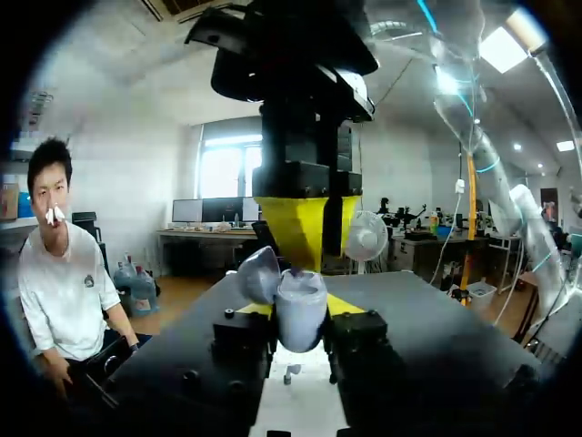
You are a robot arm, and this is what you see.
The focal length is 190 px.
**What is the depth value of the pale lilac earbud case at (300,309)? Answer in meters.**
0.08

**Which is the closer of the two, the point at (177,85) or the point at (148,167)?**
point at (177,85)

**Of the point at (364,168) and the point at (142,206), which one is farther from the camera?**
point at (364,168)

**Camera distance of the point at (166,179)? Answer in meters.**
2.43

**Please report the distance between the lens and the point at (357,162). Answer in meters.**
2.71

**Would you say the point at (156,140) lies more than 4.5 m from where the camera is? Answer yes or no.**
no

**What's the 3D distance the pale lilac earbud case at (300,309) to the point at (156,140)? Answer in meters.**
3.18

